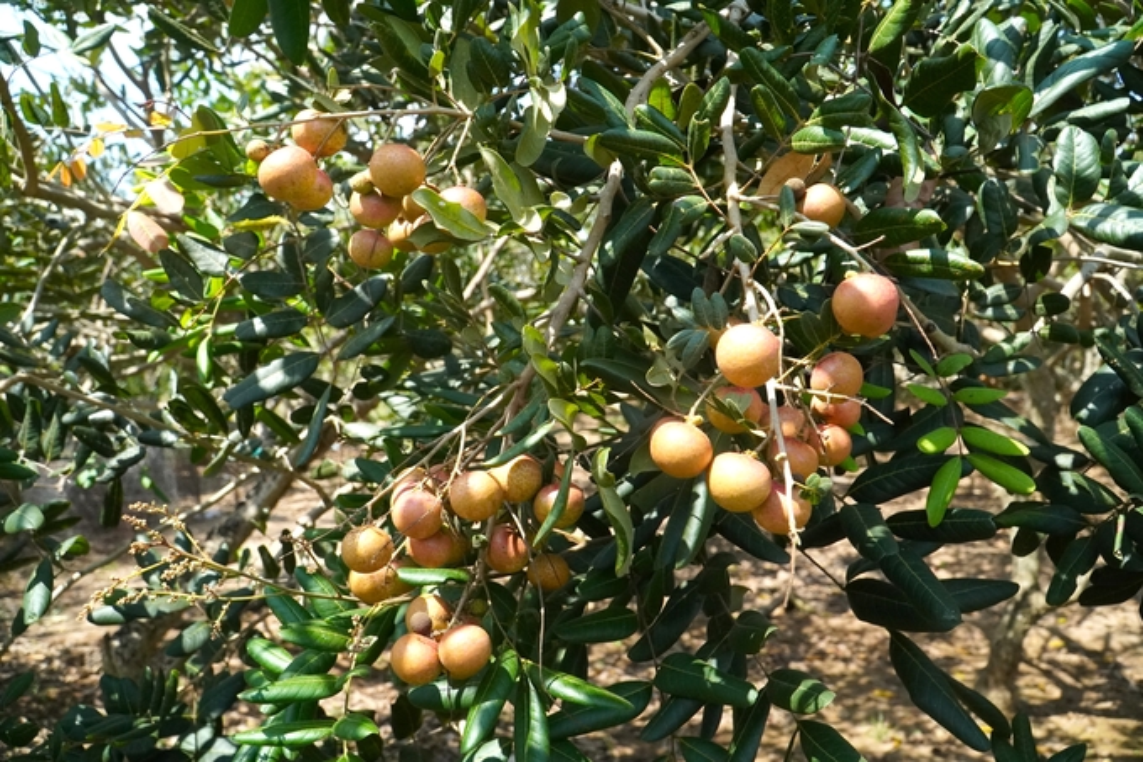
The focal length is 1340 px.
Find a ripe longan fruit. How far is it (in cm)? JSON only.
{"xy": [738, 481], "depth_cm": 50.2}
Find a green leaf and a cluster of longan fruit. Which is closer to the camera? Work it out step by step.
Green leaf: pixel (933, 692), depth ≈ 65.3 cm
Cluster of longan fruit: pixel (799, 428), depth ≈ 54.4 cm
Comparison: 54.4 < 65.3
Answer: cluster of longan fruit
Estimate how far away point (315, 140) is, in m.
0.600
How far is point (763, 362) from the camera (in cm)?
49.4
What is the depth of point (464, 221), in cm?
56.4
